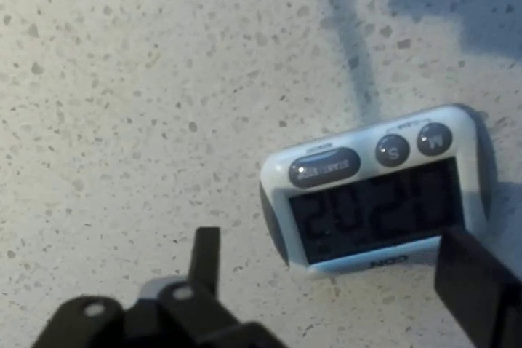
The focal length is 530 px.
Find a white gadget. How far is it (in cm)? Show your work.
Pixel: (279, 183)
Edges: (267, 226), (488, 167)
Size in pixels = √((488 - 267)² + (226 - 167)²) = 229 px
Physical size ≈ 8.8 cm
Depth = focal length × physical size / size in pixels = 530 × 8.8 / 229 = 20.4 cm
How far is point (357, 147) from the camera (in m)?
0.197
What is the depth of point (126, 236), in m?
0.241
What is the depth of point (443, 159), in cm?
19.6
